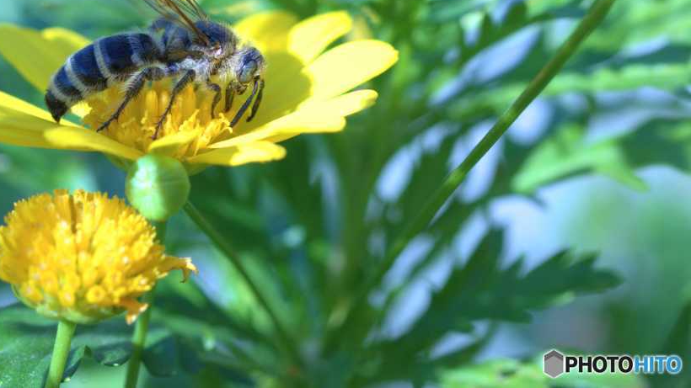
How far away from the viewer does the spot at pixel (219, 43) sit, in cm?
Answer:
18.1 centimetres.
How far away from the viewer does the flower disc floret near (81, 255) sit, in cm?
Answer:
14.7 centimetres.
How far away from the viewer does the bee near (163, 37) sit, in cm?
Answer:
18.2 centimetres.
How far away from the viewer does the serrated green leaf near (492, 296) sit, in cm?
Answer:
17.8 centimetres.
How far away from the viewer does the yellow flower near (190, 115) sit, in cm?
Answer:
17.3 centimetres.
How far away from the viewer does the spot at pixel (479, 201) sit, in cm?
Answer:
19.4 centimetres.
